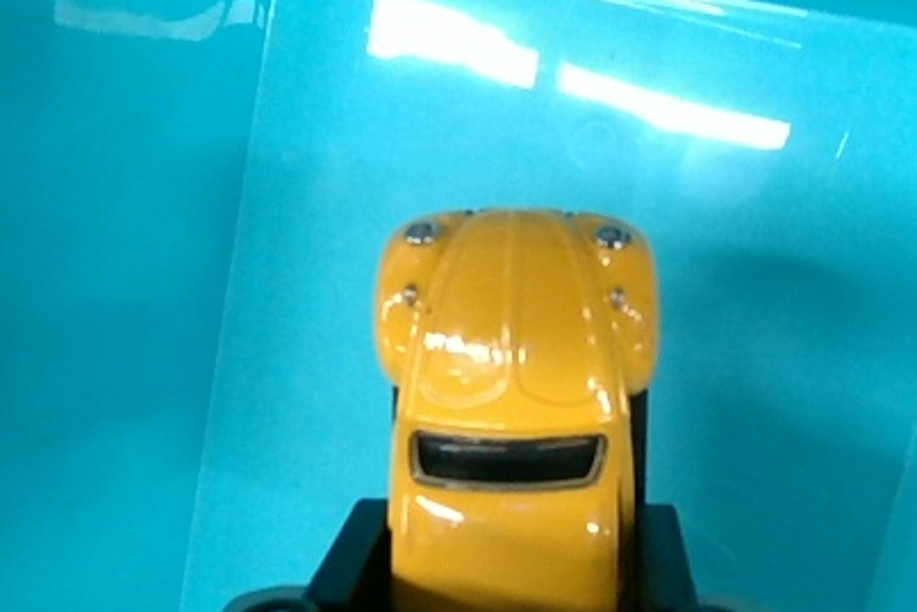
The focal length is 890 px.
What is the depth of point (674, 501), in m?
0.269
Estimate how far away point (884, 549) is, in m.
0.257
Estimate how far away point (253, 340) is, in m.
0.295
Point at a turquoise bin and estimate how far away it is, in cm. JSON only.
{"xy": [909, 103], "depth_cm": 24.7}
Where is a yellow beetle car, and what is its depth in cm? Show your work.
Location: (513, 315)
Endpoints: (390, 495), (638, 495)
Size in the image = 638 − 390 = 248 px
Physical size ≈ 4.0 cm
Distance from the camera = focal length × physical size ÷ size in the image = 890 × 4.0 ÷ 248 = 14.4 cm
